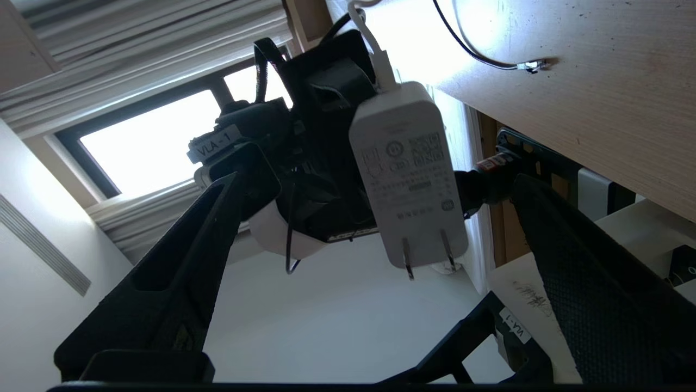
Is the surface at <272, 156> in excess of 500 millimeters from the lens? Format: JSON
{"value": false}
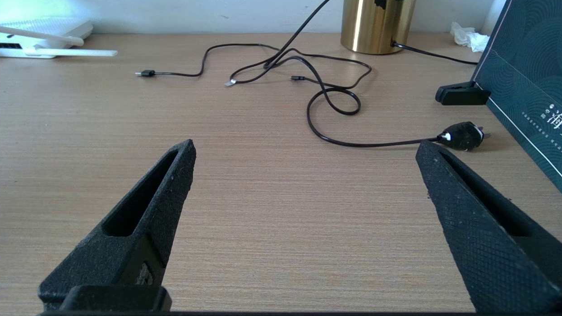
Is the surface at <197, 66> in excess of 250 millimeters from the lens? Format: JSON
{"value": true}
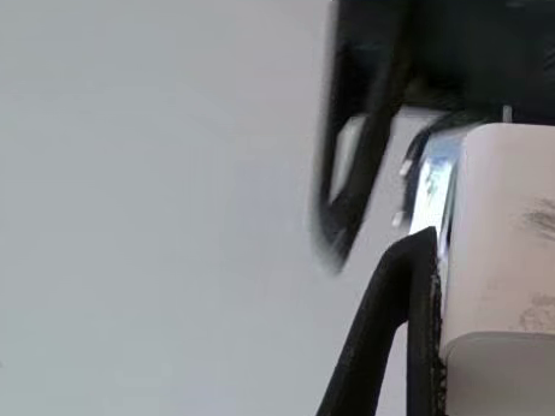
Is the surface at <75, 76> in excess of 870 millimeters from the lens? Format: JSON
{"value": false}
